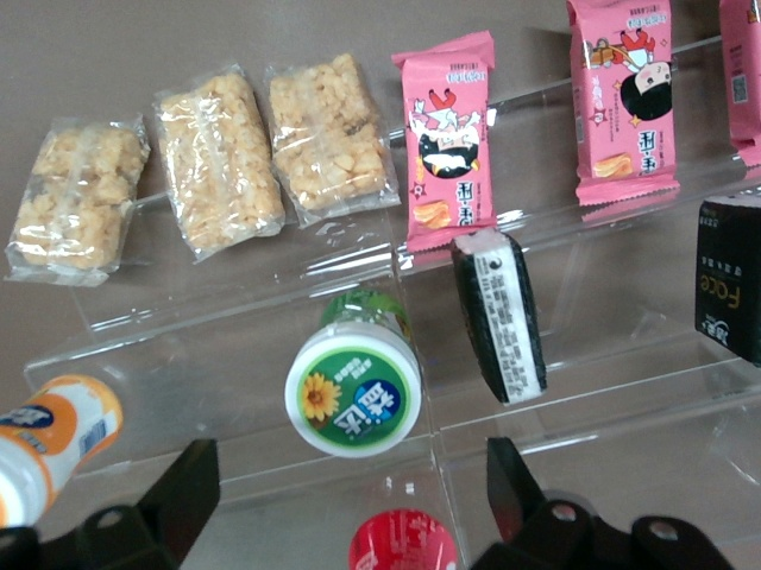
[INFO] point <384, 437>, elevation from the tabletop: 17 centimetres
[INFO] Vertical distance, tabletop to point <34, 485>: 16 centimetres
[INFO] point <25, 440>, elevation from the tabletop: 15 centimetres
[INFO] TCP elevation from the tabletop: 20 centimetres
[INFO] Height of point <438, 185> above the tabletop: 7 centimetres
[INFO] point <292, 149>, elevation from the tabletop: 4 centimetres
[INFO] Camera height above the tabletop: 34 centimetres
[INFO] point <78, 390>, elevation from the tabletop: 10 centimetres
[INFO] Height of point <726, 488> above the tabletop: 0 centimetres
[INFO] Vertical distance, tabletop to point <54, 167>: 4 centimetres
